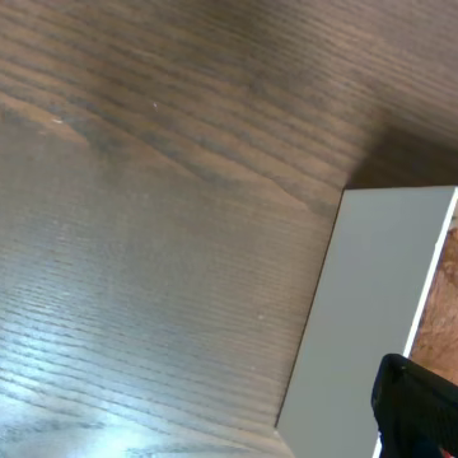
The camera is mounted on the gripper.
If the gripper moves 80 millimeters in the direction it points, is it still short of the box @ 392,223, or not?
Yes.

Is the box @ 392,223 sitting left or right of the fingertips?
Right, that's it.

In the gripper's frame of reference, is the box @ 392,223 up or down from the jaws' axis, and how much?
It's 30 millimeters down.

